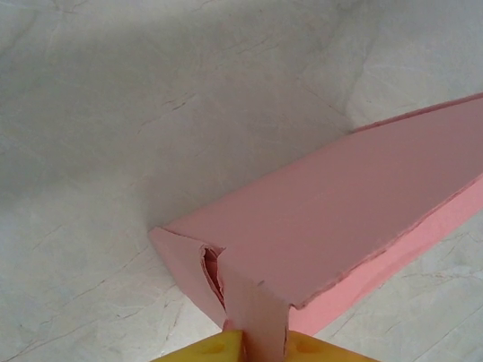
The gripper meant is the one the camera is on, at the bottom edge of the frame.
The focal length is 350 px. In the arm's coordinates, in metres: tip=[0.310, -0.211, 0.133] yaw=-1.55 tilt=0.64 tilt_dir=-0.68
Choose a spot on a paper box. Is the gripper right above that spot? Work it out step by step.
Paper box: pixel (276, 257)
Spot straight below the gripper: (260, 349)
Gap right in the picture: about 0.000 m
Gap up in the picture: about 0.025 m
Picture right, in the arm's axes = (cos(yaw), sin(yaw)) = (cos(-1.55), sin(-1.55)) = (0.021, -1.000)
Picture up, in the arm's axes = (-sin(yaw), cos(yaw)) = (1.000, 0.021)
Move = gap right * picture right + gap up * picture up = 0.000 * (0.021, -1.000) + 0.025 * (1.000, 0.021) = (0.025, 0.001) m
Goal = tip + move = (0.310, -0.211) + (0.025, 0.001) = (0.335, -0.210) m
Distance to move = sqrt(0.025^2 + 0.001^2) = 0.025 m
Lined up (within 0.02 m)? 0.025 >= 0.02, so no
